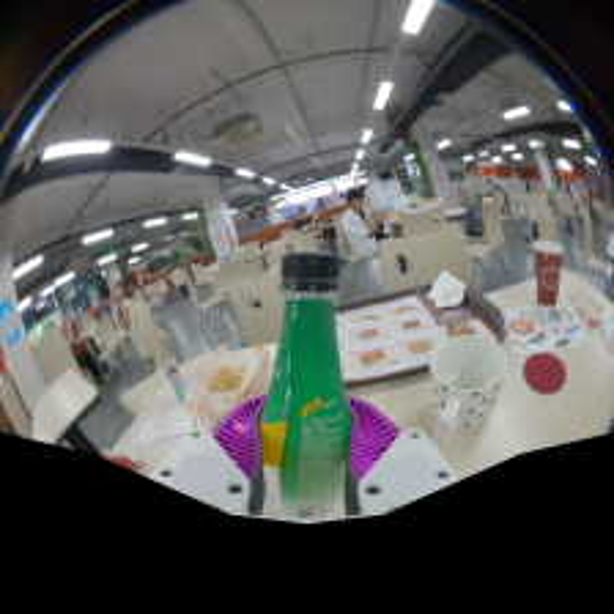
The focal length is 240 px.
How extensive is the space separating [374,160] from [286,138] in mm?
3022

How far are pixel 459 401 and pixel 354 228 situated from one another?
2.279 m

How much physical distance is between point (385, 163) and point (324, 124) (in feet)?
8.642

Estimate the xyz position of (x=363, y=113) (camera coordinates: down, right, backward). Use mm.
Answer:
(-4683, 1334, -4283)

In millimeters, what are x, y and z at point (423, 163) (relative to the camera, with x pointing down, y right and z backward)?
(-3829, 3087, -5021)

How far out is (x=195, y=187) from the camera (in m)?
5.773

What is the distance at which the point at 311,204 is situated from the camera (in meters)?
6.910

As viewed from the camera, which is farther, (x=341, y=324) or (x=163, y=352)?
(x=163, y=352)

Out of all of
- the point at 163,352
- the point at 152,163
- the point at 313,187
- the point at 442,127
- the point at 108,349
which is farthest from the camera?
the point at 313,187

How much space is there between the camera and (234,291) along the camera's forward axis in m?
0.809

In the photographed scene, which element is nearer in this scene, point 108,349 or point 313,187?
point 108,349

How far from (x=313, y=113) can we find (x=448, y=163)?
4106mm

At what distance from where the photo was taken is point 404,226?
151.6cm

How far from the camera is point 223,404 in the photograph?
353mm

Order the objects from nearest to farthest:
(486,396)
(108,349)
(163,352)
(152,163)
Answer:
(486,396), (163,352), (108,349), (152,163)

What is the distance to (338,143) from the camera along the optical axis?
610.2 cm

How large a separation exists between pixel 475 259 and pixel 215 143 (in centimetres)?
427.8

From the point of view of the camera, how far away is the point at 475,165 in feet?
15.922

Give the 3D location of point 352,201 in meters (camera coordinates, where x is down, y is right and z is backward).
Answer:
(-1.077, 0.451, -2.287)

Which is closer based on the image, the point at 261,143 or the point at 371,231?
the point at 371,231

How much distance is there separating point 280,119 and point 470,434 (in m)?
5.650

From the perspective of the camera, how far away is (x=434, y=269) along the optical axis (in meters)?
0.719

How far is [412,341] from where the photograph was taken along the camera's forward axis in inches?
15.24
